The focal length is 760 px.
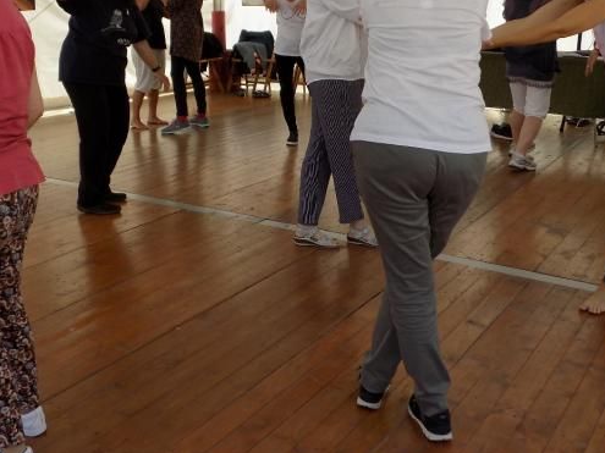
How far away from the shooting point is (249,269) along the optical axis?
144 inches

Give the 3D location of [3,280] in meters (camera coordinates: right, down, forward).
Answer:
(-0.74, 0.13, 1.84)

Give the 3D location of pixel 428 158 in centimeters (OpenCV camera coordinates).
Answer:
(32, -18, 198)

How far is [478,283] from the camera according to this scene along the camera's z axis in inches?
140

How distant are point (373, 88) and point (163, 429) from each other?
120cm

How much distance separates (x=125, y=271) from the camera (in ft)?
11.7

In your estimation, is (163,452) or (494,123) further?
(494,123)

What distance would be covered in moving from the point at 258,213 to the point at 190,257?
0.85 meters

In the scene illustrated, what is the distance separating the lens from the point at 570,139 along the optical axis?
7025mm

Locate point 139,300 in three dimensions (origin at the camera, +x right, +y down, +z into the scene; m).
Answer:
(-0.70, 0.32, 3.25)

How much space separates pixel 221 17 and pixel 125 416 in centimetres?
842

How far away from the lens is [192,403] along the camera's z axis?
2487 millimetres

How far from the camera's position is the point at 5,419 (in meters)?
1.97

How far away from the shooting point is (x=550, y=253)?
4028 millimetres

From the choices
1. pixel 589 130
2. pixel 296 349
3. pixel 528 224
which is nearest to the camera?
pixel 296 349

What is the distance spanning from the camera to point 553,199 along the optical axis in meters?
5.03

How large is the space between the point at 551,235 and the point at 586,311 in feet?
3.53

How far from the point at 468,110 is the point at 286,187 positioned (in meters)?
3.16

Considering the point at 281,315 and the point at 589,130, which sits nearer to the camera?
the point at 281,315

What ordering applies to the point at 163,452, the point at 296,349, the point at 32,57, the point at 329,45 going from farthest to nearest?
the point at 329,45, the point at 296,349, the point at 163,452, the point at 32,57

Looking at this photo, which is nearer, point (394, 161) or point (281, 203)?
point (394, 161)

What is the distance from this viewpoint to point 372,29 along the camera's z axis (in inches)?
80.9

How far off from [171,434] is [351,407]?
1.92 ft
